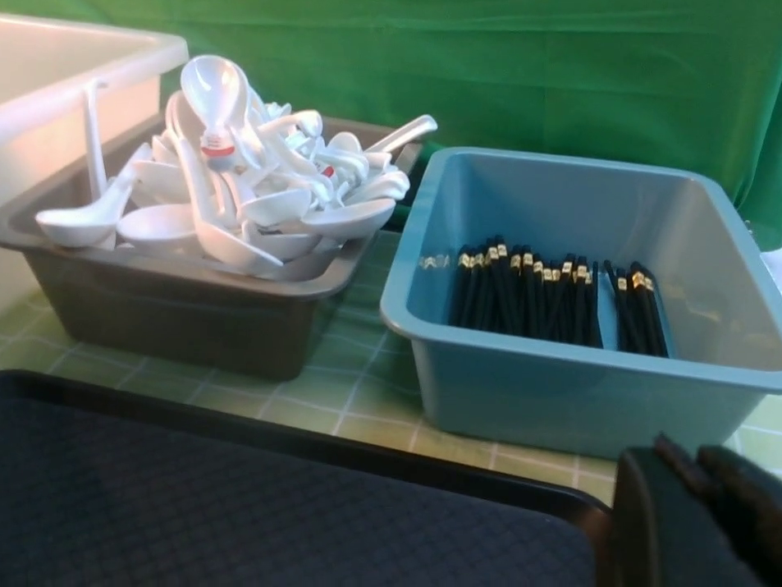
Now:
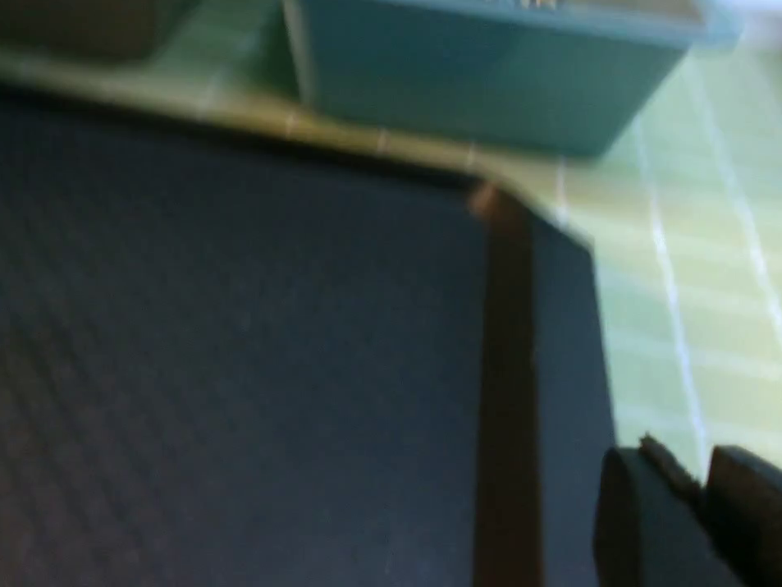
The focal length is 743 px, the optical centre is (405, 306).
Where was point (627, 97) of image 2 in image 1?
[717, 422]
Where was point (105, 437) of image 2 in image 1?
out of view
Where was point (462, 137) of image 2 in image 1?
[566, 449]
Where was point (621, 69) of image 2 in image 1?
[708, 403]
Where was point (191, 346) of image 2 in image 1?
out of view
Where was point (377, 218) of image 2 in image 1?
[492, 536]
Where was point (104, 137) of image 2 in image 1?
[260, 456]
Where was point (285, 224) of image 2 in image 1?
[410, 544]
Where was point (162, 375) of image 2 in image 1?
out of view
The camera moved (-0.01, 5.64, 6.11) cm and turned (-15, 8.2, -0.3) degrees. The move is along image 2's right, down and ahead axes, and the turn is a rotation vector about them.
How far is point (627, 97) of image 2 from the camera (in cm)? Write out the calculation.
Match in image 1: (717, 422)
Lens distortion: small
Corrected for the turn = (717, 422) rotated by (15, -8.2, 0.3) degrees = (596, 226)
Shift in y = 226 - 97 = 129 px
Pixels from centre = 226 - 306 = -80 px
Depth = (focal length * move down - pixels from centre * move ahead) / shift = (743 * 5.64 - (-80) * 6.11) / 129 = (4190.52 - (-488.8)) / 129 = 4679.32 / 129 = 36.3 cm
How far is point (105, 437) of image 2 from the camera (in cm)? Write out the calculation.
Match in image 1: out of view, so can't triangulate
Depth by eye ≈ 24.4 cm
